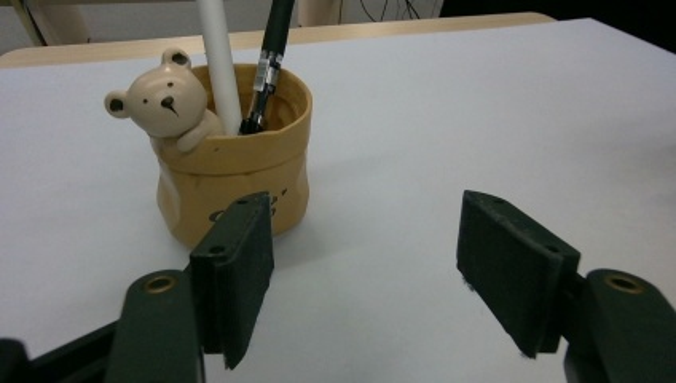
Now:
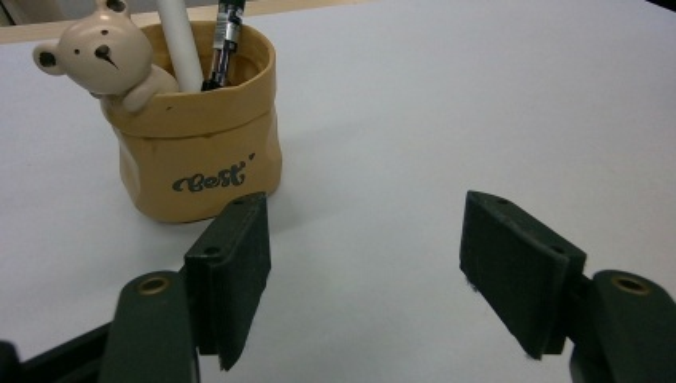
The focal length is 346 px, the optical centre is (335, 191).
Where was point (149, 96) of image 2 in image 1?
[200, 138]
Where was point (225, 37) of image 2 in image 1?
[265, 81]
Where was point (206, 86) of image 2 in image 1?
[245, 125]
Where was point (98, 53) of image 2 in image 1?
[163, 103]
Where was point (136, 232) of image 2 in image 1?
[168, 256]
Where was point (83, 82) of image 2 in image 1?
[146, 126]
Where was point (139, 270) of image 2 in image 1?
hidden
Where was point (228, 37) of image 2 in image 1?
[268, 81]
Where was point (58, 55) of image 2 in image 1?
[126, 102]
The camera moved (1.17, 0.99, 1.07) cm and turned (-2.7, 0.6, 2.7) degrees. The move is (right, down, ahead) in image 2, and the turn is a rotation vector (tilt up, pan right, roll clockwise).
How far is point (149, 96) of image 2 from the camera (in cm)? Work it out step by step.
Match in image 1: (200, 138)
Lens distortion: small
Corrected for the turn = (200, 138) rotated by (2.7, -0.6, -2.7) degrees = (192, 128)
Disparity in x = 192 - 149 = 43 px
Pixels from centre = 192 - 335 = -143 px
Depth = (focal length × move right - pixels from centre × move ahead) / disparity = (346 × 1.17 - (-143) × 1.07) / 43 = (404.82 - (-153.01)) / 43 = 557.83 / 43 = 13.0 cm
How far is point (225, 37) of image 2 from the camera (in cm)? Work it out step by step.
Match in image 1: (265, 81)
Lens distortion: small
Corrected for the turn = (265, 81) rotated by (2.7, -0.6, -2.7) degrees = (254, 66)
Disparity in x = 254 - 225 = 29 px
Pixels from centre = 254 - 335 = -81 px
Depth = (focal length × move right - pixels from centre × move ahead) / disparity = (346 × 1.17 - (-81) × 1.07) / 29 = (404.82 - (-86.67)) / 29 = 491.49 / 29 = 16.9 cm
